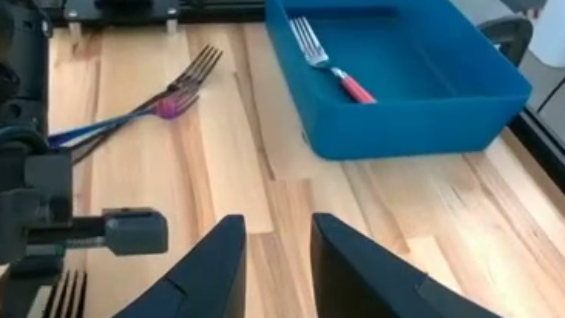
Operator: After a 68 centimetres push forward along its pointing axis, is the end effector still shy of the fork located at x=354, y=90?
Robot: No
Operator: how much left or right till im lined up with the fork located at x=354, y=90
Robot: 10.3 centimetres to the right
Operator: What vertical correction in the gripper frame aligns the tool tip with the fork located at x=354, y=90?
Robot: 6.3 centimetres down
